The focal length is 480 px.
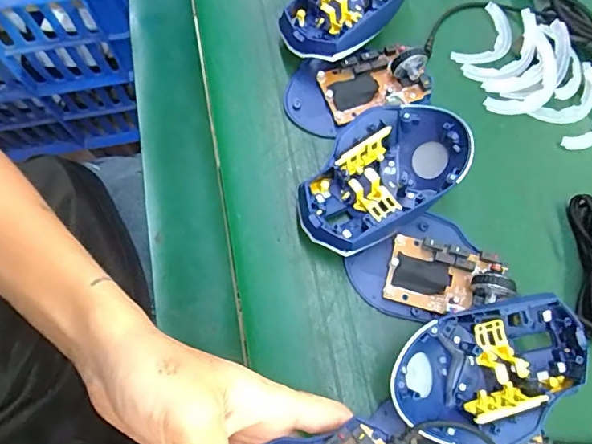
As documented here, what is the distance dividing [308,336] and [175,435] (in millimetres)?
118

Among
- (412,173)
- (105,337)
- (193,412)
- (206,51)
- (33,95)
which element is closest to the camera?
(193,412)

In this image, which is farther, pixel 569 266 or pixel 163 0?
pixel 163 0

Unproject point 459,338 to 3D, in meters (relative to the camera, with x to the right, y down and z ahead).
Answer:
(0.099, 0.070, 0.289)

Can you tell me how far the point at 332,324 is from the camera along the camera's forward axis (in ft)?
1.023

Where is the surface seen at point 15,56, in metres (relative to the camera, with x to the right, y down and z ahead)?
(-0.265, -0.157, 0.468)

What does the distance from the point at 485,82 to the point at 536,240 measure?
0.127m

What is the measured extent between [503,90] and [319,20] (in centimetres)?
14.9

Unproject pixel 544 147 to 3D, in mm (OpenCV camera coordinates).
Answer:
(185, -56, 352)

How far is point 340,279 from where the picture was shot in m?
0.321

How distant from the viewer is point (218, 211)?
13.21 inches

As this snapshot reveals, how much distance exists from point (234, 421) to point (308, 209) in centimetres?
13.2

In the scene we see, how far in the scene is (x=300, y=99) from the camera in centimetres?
36.2

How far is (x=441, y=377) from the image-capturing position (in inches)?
11.43

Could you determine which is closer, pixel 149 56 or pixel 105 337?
pixel 105 337

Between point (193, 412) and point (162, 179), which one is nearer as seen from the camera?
point (193, 412)

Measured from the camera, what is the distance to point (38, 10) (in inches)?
16.79

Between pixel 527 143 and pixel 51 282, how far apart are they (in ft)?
1.083

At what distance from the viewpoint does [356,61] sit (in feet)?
1.166

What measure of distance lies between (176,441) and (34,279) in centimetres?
12.5

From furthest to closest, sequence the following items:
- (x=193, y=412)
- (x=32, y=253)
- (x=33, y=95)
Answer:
(x=33, y=95), (x=32, y=253), (x=193, y=412)

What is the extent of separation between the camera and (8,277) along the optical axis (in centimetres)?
27.8

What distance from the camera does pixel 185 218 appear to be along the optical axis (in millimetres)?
330
